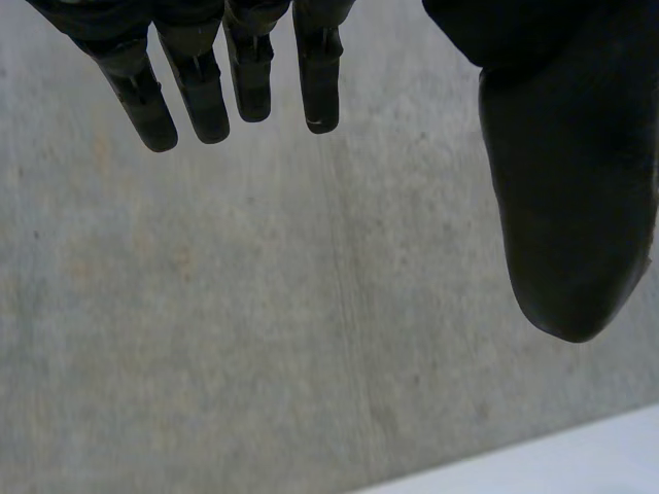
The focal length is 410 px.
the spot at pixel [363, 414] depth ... 66.0 cm.
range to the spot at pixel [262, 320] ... 63.7 cm.
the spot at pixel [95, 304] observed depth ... 58.4 cm.
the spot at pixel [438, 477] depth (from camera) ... 65.0 cm.
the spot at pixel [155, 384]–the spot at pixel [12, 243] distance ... 28.5 cm.
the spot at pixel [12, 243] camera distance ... 56.7 cm.
